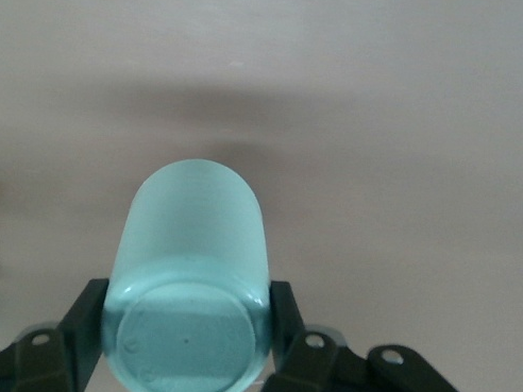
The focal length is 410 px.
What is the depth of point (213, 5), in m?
0.337
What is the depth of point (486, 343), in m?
0.410
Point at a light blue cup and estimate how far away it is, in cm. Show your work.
Pixel: (187, 324)
Endpoints: (110, 282), (268, 282)
Apparent size = 268 − 110 = 158 px
True size ≈ 5.5 cm
Distance from the camera = focal length × true size ÷ apparent size = 410 × 5.5 ÷ 158 = 14.3 cm
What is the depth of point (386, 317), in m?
0.405
